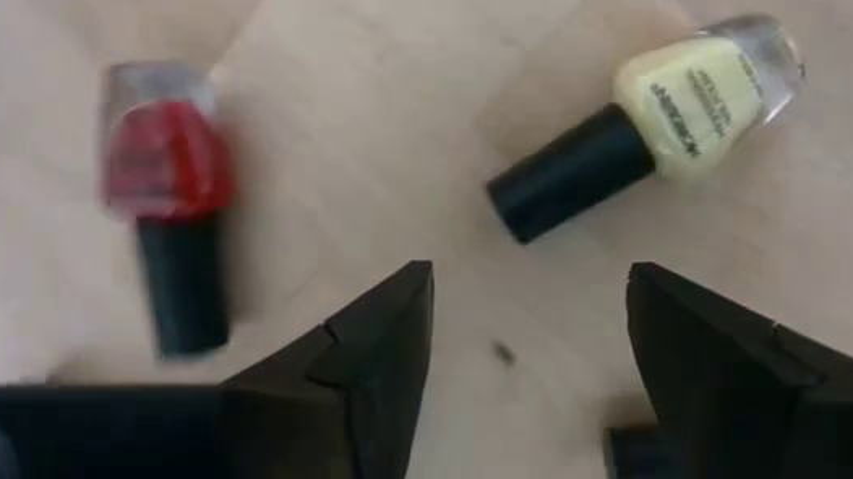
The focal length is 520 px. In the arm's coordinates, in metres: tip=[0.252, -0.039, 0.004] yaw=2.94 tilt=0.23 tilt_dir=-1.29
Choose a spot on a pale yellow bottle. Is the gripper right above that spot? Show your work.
Pale yellow bottle: at (709, 86)
Where the gripper would land: (527, 269)
Gap right in the image ≈ 0.034 m
Gap up in the image ≈ 0.039 m
Image right, in the arm's axes = (cos(yaw), sin(yaw)) = (cos(2.94), sin(2.94)) = (-0.980, 0.200)
Image up, in the arm's axes = (-sin(yaw), cos(yaw)) = (-0.200, -0.980)
Move = gap right · image right + gap up · image up = 0.034 · (-0.980, 0.200) + 0.039 · (-0.200, -0.980) = (-0.041, -0.031) m
Target = tip + move = (0.252, -0.039) + (-0.041, -0.031) = (0.211, -0.070) m
Length of the move = √((-0.041)² + (-0.031)²) = 0.051 m
Lined up (within 0.02 m)? 0.051 ≥ 0.02, so no
